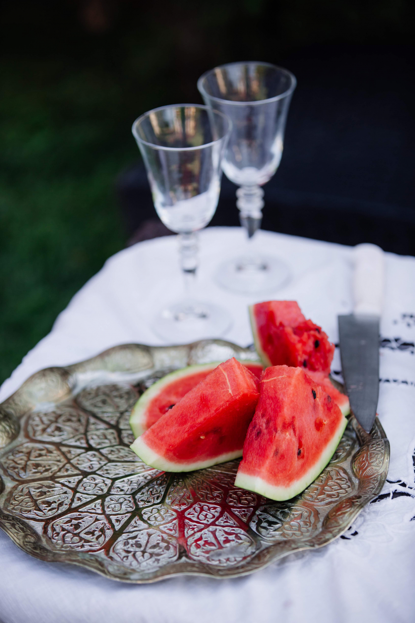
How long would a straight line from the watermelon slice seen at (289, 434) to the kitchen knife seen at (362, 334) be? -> 15.3 centimetres
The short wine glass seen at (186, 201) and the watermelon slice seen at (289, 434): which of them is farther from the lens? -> The short wine glass
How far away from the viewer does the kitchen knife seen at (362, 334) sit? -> 65.5 centimetres
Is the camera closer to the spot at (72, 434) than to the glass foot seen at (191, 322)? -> Yes
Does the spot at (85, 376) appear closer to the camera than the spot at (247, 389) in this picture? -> No
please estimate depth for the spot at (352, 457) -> 55.2 centimetres
